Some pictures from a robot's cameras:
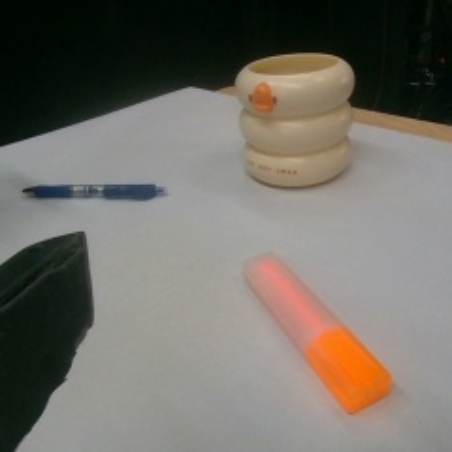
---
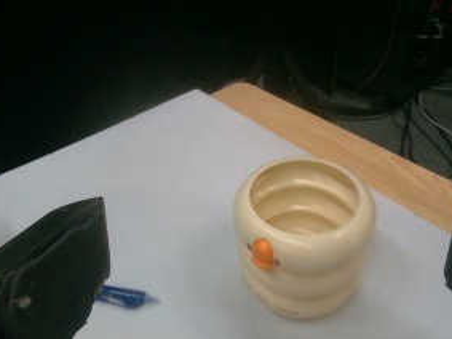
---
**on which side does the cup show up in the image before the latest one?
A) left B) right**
B

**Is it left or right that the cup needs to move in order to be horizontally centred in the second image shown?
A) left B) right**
A

